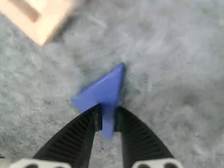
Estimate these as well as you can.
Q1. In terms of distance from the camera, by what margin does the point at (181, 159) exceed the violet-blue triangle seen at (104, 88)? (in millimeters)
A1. 23 mm

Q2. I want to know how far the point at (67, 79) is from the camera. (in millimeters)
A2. 119 mm

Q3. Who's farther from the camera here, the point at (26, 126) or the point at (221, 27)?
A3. the point at (26, 126)

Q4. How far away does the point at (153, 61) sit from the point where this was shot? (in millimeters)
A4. 99 mm

